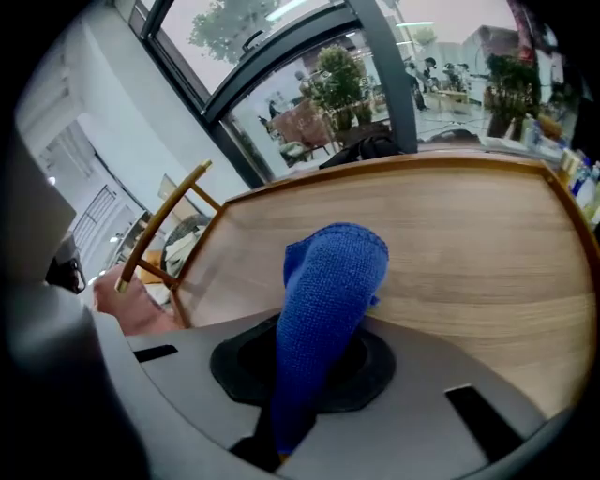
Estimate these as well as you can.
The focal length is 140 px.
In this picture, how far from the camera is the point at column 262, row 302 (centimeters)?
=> 13.6
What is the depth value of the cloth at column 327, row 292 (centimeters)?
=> 5.6
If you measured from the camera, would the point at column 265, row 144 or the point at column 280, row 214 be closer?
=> point at column 280, row 214
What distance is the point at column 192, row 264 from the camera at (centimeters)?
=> 28.4
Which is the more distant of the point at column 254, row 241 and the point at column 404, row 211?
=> point at column 254, row 241
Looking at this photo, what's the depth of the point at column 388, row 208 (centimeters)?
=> 12.6
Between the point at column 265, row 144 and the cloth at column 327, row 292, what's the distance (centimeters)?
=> 123.3
